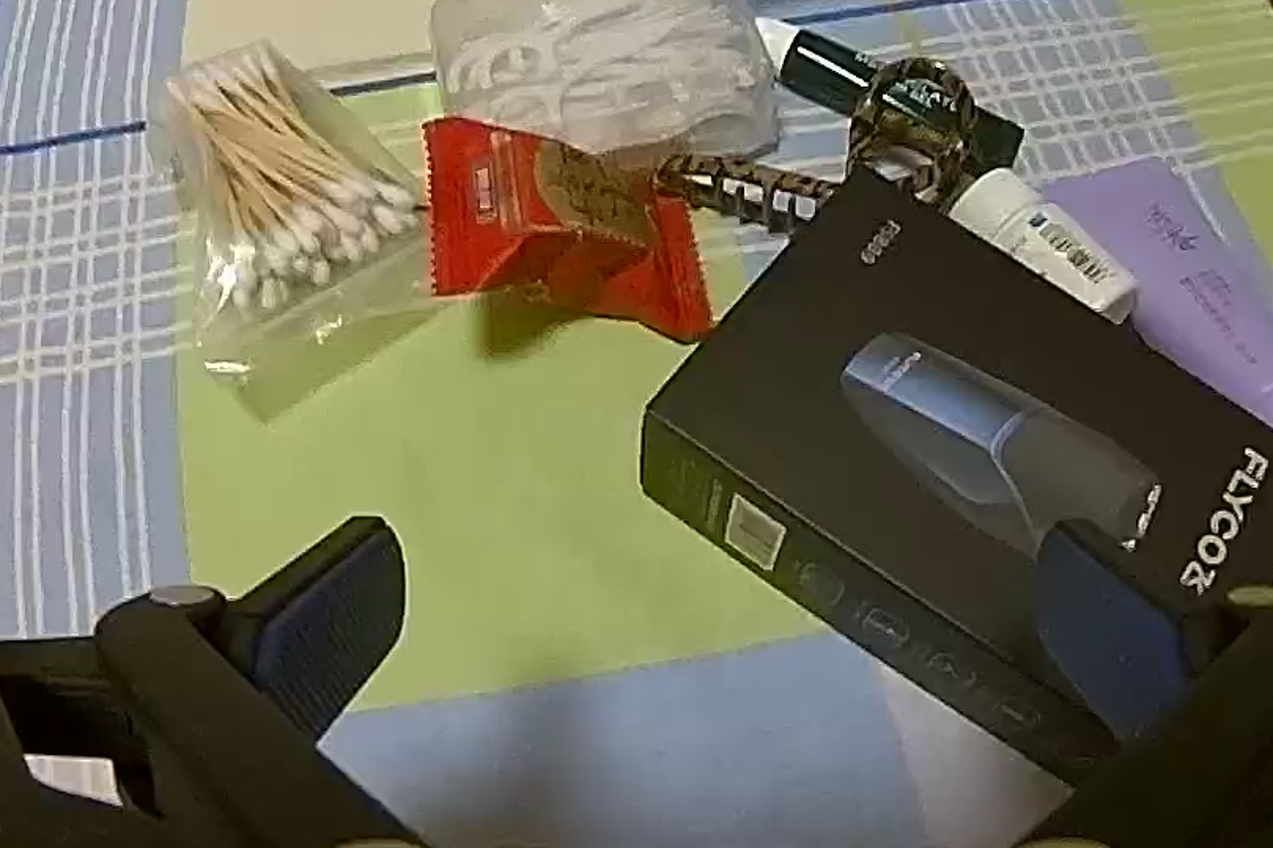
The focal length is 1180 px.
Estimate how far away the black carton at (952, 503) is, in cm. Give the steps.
True size ≈ 8.5 cm
Edges: (858, 641), (1087, 310)
Apparent size = √((1087 - 858)² + (641 - 310)²) = 402 px
Distance from the camera = focal length × true size / apparent size = 1180 × 8.5 / 402 = 25.0 cm
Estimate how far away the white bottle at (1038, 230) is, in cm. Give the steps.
True size ≈ 4.9 cm
Edges: (968, 185), (1135, 294)
Apparent size = √((1135 - 968)² + (294 - 185)²) = 199 px
Distance from the camera = focal length × true size / apparent size = 1180 × 4.9 / 199 = 29.1 cm
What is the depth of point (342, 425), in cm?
26.5
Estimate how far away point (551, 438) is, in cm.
26.8
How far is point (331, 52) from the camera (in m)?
0.323
